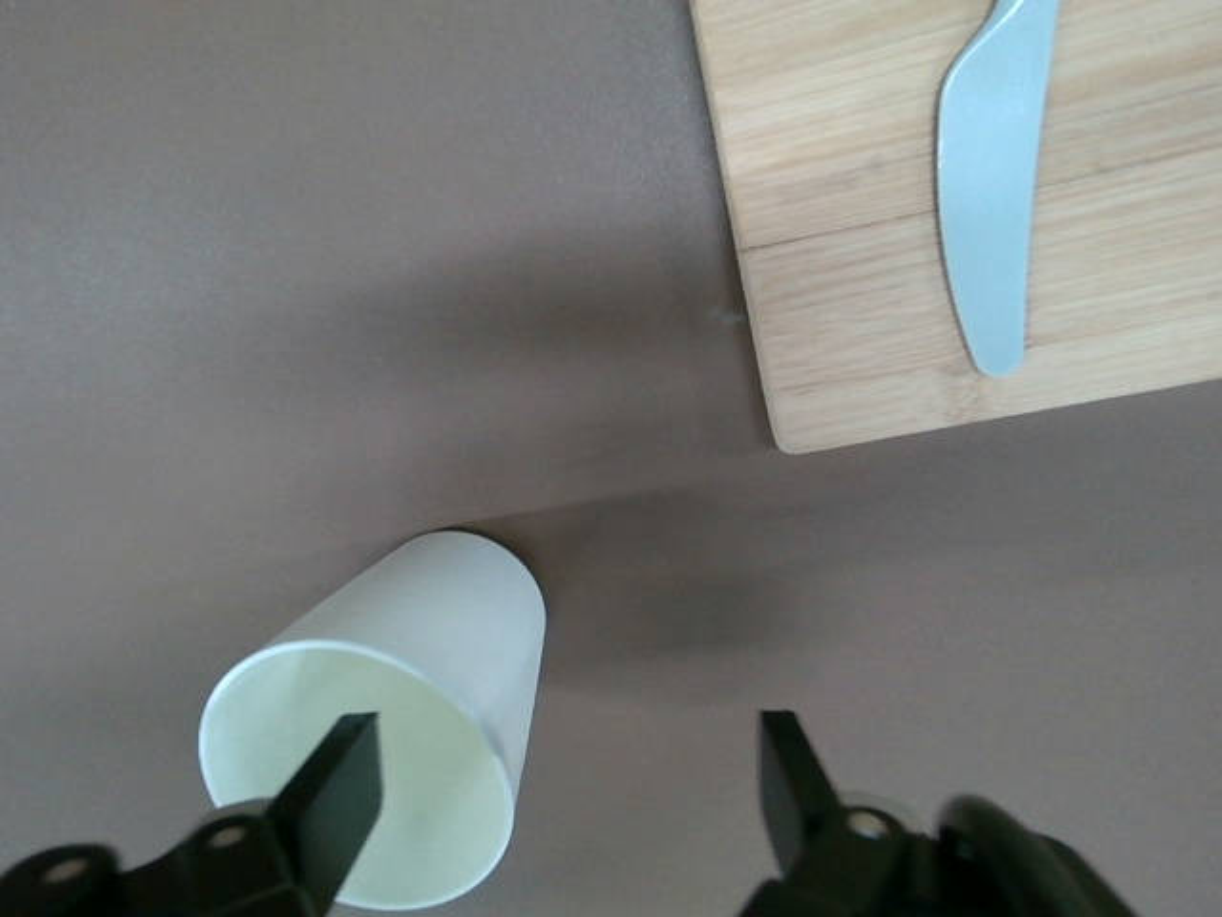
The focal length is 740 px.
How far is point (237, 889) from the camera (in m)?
0.093
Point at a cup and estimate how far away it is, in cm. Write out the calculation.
Position in the image: (430, 640)
Opposite edges: (315, 609), (497, 859)
Size in the image = sqrt((497 - 315)^2 + (859 - 609)^2) = 309 px
Real size: about 7.5 cm
Distance = focal length * real size / size in the image = 740 * 7.5 / 309 = 18.0 cm
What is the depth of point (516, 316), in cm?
21.0
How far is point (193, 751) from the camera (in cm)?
27.8
